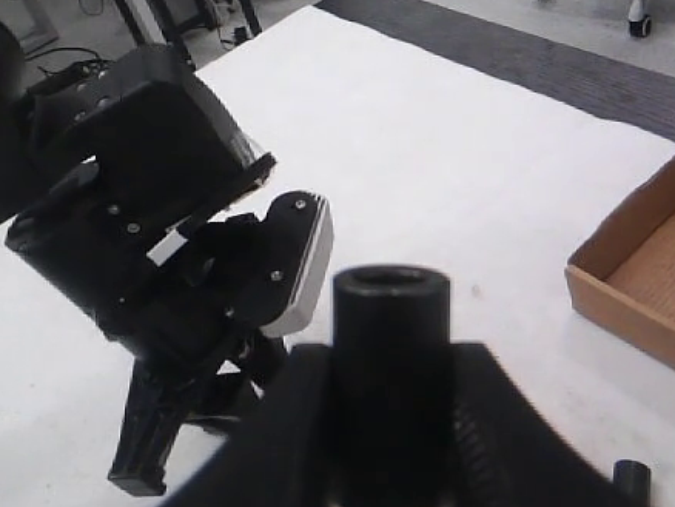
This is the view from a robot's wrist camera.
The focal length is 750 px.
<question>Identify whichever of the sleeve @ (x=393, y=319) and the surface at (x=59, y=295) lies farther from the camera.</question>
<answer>the surface at (x=59, y=295)</answer>
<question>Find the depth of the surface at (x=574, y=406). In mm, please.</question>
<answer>approximately 424 mm</answer>
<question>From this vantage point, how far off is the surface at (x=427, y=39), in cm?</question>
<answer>approximately 74.6 cm</answer>
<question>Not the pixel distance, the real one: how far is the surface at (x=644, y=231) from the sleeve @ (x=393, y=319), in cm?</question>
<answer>approximately 42.4 cm</answer>
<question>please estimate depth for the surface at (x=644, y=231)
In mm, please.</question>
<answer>approximately 481 mm</answer>
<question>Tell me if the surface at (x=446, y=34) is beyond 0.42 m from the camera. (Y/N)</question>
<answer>Y</answer>
